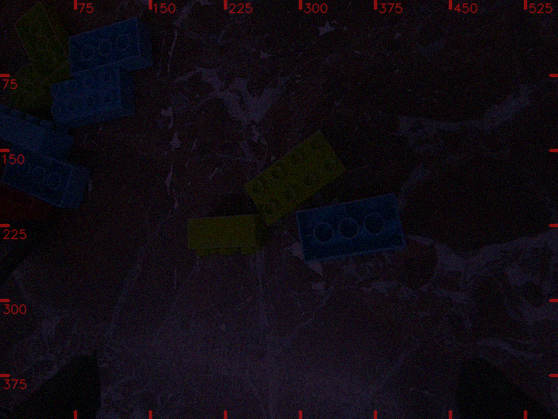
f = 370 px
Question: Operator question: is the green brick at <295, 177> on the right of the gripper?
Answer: yes

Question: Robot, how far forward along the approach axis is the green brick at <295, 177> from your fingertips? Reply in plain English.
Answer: 15.5 cm or so.

